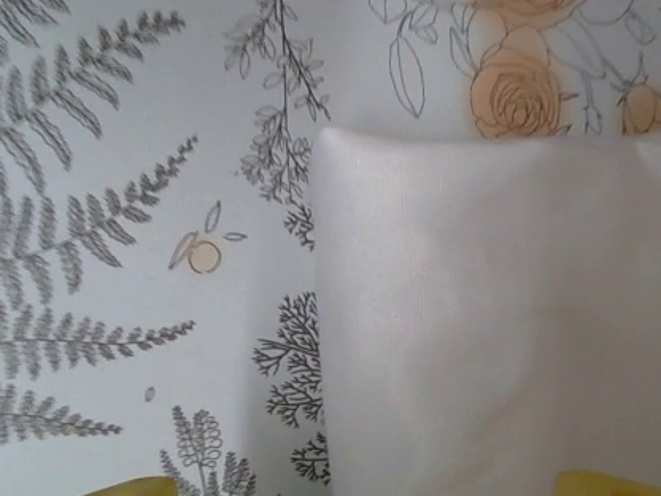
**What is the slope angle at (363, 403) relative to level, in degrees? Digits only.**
45

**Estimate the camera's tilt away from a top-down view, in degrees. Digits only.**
11

